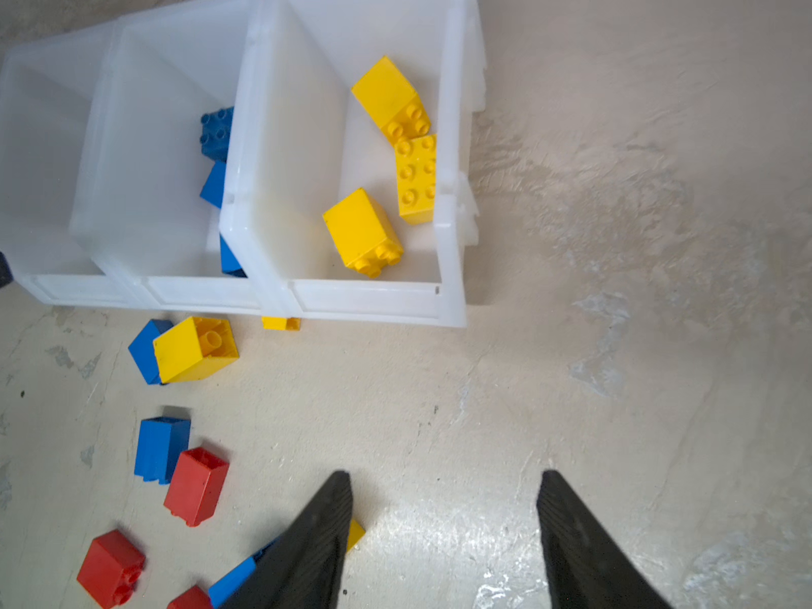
Would you mind estimating how wide the dark blue lego located at (164, 432) is? In m, please. -> To fit around the dark blue lego located at (164, 432), the fingers should spread 0.03 metres.
Next, the distance between the yellow brick located at (384, 92) and the dark blue lego located at (164, 432). In m, please. -> From the yellow brick located at (384, 92) to the dark blue lego located at (164, 432) it is 0.28 metres.
Which is at a greater distance from the camera, the yellow brick located at (384, 92) or the dark blue lego located at (164, 432)? -> Between the dark blue lego located at (164, 432) and the yellow brick located at (384, 92), the one that lies farther from the camera is the dark blue lego.
Give me the depth of the small yellow lego located at (361, 229). In m, please. -> The small yellow lego located at (361, 229) is at a depth of 0.21 metres.
